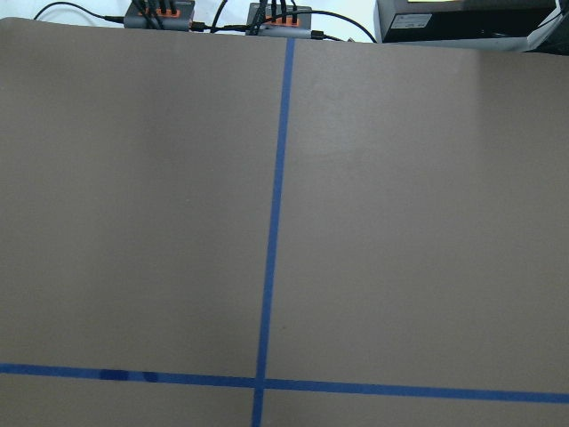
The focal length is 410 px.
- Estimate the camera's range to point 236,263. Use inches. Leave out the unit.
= 17.8
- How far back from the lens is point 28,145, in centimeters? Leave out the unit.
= 47.0
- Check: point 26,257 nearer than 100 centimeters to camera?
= yes
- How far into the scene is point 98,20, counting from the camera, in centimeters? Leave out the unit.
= 61.9
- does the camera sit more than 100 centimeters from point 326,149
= no
